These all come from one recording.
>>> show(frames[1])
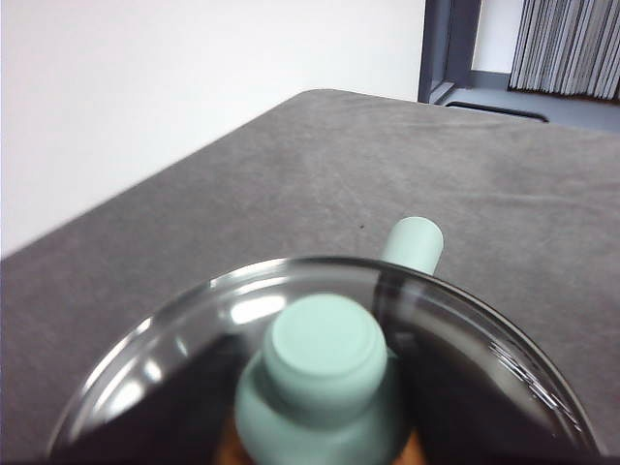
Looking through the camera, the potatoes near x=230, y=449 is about 0.10 metres away.
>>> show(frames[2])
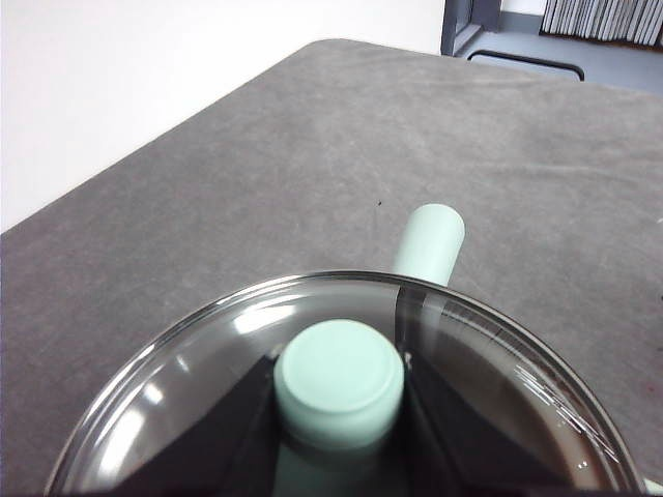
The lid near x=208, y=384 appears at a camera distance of 0.16 metres.
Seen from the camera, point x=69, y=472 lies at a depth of 0.13 metres.
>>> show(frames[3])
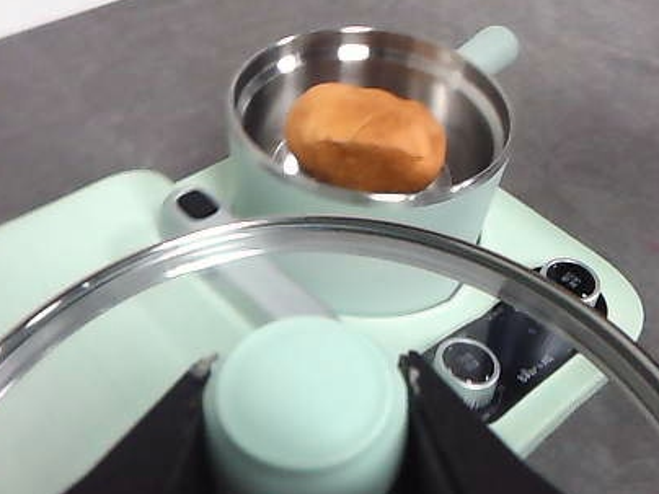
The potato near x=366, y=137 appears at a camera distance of 0.39 metres.
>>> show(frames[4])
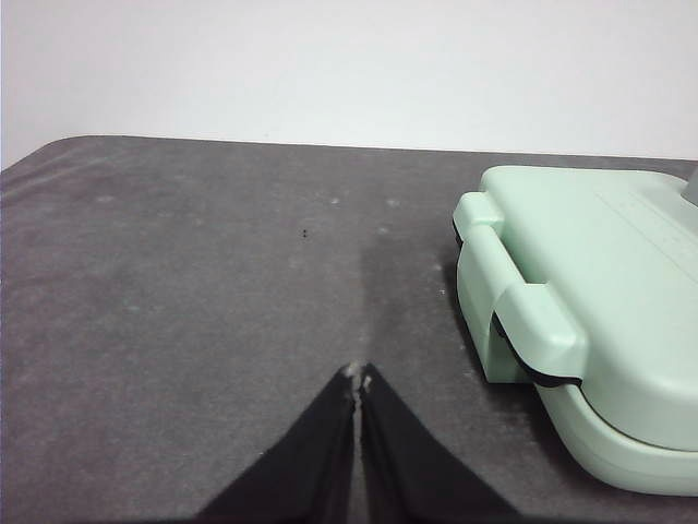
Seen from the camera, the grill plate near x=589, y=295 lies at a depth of 0.24 metres.
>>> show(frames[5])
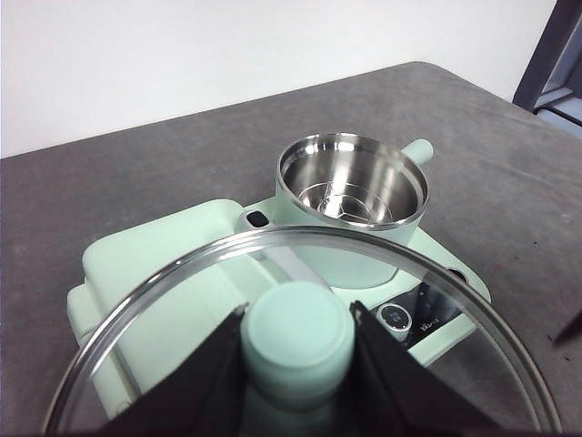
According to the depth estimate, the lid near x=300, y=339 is 0.10 metres from the camera.
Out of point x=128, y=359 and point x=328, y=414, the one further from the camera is point x=128, y=359.
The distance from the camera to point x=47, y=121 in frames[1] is 0.44 metres.
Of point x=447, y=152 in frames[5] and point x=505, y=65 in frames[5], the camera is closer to point x=447, y=152 in frames[5].
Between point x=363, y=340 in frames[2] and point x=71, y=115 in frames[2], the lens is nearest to point x=363, y=340 in frames[2].
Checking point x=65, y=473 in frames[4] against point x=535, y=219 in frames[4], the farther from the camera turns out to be point x=535, y=219 in frames[4].
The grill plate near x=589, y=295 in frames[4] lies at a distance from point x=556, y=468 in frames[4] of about 0.09 metres.
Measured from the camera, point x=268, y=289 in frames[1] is 0.16 metres away.
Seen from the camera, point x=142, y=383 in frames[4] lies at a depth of 0.29 metres.
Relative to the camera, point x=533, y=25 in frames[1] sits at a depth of 2.73 metres.
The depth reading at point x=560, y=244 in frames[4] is 0.28 metres.
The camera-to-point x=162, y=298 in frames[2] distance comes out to 0.37 metres.
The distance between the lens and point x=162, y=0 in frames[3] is 0.73 metres.
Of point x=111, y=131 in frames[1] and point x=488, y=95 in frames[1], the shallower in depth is point x=111, y=131 in frames[1].
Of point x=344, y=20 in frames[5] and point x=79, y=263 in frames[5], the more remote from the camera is point x=344, y=20 in frames[5].
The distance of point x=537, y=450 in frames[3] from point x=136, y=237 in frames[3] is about 0.25 metres.
